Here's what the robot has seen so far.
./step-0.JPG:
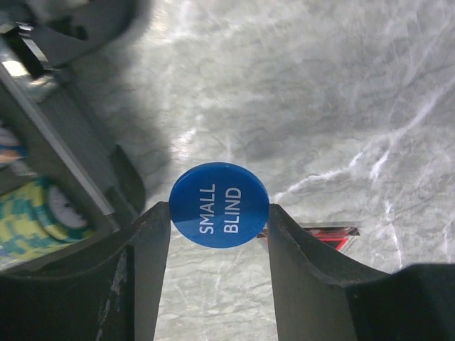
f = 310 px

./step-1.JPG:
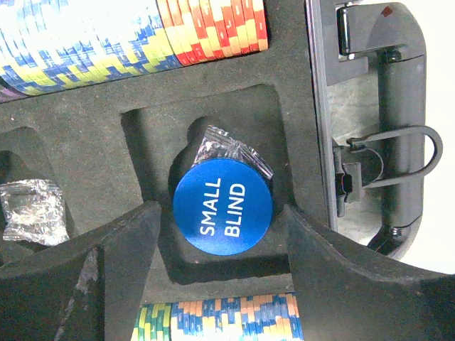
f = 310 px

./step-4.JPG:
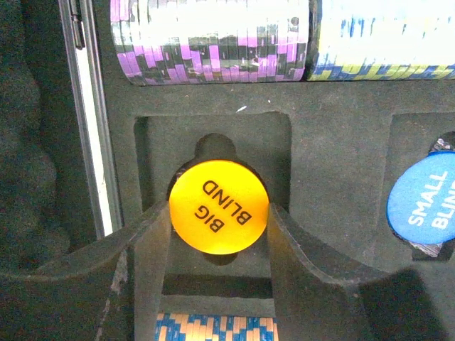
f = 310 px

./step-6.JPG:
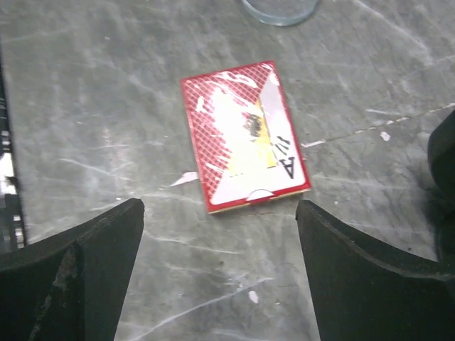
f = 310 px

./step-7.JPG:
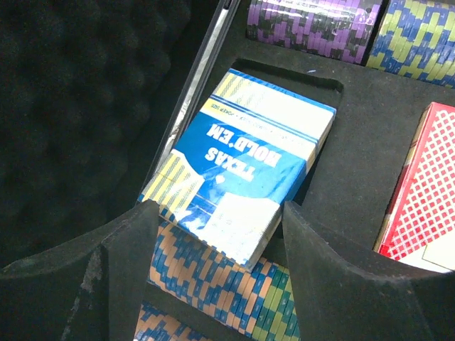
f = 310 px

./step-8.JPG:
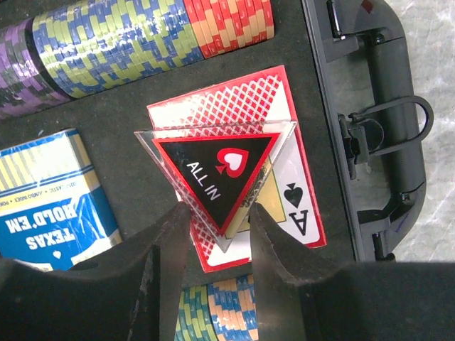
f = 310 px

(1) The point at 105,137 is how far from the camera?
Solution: 6.1 inches or so.
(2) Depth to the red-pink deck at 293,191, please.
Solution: It's about 5.8 inches away.
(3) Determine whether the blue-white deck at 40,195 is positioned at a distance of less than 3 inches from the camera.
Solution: no
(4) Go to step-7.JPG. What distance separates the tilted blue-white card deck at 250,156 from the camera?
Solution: Somewhere near 5.8 inches.
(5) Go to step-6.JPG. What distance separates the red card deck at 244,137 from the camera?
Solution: About 7.7 inches from the camera.
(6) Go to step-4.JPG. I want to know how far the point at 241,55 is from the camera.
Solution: 4.2 inches or so.
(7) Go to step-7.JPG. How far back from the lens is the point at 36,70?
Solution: It's about 5.2 inches away.
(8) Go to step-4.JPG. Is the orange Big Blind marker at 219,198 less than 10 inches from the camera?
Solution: yes
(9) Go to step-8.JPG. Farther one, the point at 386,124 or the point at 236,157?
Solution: I think the point at 386,124.
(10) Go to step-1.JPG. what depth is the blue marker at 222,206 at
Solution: It's roughly 5.6 inches from the lens.
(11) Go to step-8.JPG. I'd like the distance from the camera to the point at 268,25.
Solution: 5.1 inches, roughly.
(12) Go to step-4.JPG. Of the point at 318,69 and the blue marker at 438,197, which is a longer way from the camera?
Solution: The blue marker at 438,197 is further.
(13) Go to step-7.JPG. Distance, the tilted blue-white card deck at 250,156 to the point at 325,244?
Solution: Roughly 2.6 inches in a straight line.
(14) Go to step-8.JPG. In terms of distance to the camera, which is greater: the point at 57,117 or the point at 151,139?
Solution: I'd go with the point at 57,117.
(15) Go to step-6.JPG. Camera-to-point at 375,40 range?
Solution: Approximately 9.1 inches.
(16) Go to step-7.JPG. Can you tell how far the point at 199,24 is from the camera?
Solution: It's about 7.4 inches away.
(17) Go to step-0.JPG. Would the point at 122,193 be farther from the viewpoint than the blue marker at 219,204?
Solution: yes
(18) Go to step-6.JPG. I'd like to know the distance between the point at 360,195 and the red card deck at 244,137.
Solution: It comes to 3.5 inches.
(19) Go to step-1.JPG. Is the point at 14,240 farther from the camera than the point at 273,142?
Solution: yes
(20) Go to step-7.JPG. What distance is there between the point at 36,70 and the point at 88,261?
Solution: It comes to 3.8 inches.
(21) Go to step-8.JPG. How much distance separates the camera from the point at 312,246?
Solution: The depth is 6.1 inches.
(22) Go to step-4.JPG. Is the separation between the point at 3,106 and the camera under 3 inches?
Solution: no
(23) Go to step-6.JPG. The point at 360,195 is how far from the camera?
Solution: About 8.2 inches from the camera.
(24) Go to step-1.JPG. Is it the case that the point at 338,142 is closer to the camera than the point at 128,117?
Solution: no
